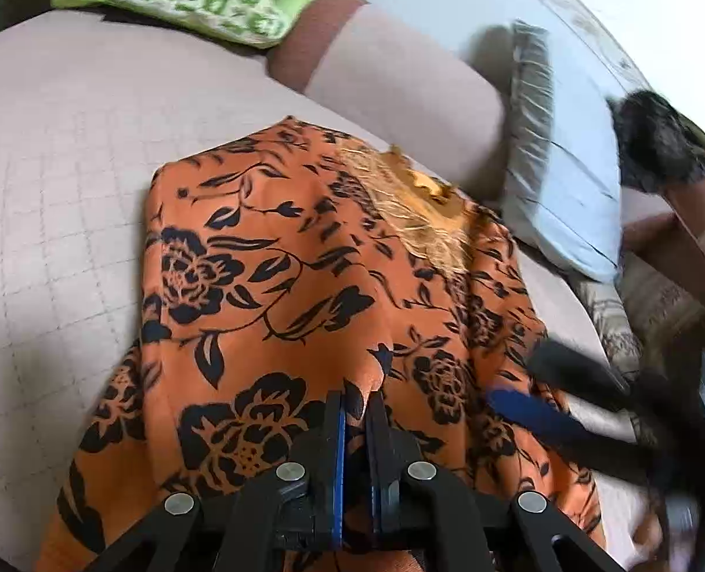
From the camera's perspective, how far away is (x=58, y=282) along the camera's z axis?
174 mm

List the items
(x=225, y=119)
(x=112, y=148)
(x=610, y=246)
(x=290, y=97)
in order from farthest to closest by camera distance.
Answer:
(x=610, y=246), (x=290, y=97), (x=225, y=119), (x=112, y=148)

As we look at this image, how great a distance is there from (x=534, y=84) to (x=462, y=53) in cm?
25.5

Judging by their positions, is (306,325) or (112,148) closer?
(306,325)

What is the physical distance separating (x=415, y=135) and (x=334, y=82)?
7.13 inches

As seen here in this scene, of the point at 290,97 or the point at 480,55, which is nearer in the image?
the point at 290,97

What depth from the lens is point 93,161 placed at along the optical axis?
0.806 ft

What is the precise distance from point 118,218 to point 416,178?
1.302 feet

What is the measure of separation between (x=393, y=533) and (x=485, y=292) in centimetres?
35.0

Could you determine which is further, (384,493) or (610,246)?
(610,246)

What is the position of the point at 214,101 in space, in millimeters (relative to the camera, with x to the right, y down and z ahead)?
(-181, -250, 410)

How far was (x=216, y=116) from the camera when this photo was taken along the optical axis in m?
0.390

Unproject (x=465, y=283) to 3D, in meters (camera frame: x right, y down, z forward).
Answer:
(0.130, -0.005, 0.401)

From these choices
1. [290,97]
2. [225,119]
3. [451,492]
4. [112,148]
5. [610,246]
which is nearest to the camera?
[451,492]

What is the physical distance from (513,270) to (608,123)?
0.636 metres

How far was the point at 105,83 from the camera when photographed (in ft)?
1.044

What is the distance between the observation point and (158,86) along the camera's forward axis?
0.368 m

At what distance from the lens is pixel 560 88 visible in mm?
567

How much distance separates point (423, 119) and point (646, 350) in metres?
0.687

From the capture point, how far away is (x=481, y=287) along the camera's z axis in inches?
15.27

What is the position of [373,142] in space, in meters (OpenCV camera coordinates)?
(0.037, -0.260, 0.612)

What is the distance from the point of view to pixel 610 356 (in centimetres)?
58.8

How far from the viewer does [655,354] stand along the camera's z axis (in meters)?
0.564
